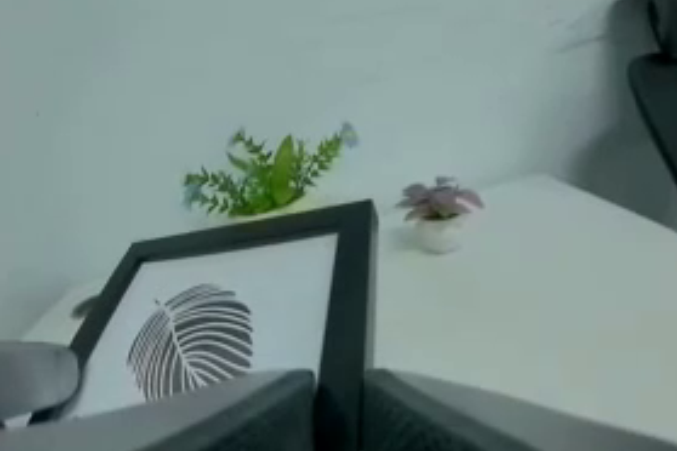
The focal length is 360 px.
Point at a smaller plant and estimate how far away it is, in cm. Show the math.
Position in the image: (447, 200)
Endpoints: (401, 198), (481, 198)
Apparent size = 481 - 401 = 80 px
Real size: about 9.0 cm
Depth = focal length * real size / apparent size = 360 * 9.0 / 80 = 40.5 cm
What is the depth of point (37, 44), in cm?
45.1
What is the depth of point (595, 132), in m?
0.587
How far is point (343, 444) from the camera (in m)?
0.100
